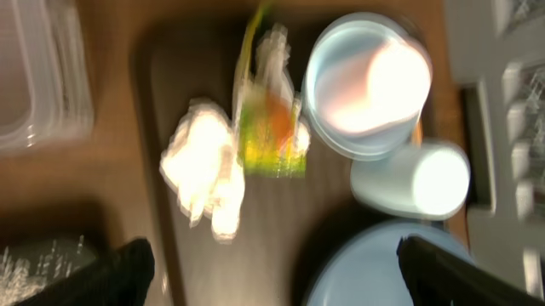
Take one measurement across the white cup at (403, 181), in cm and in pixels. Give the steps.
Physical size: about 10.1 cm
Edge pixels: (351, 181), (468, 181)
Apparent size = 468 - 351 = 117 px
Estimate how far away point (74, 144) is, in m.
0.229
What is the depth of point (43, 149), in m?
0.223
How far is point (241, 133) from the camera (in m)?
0.207
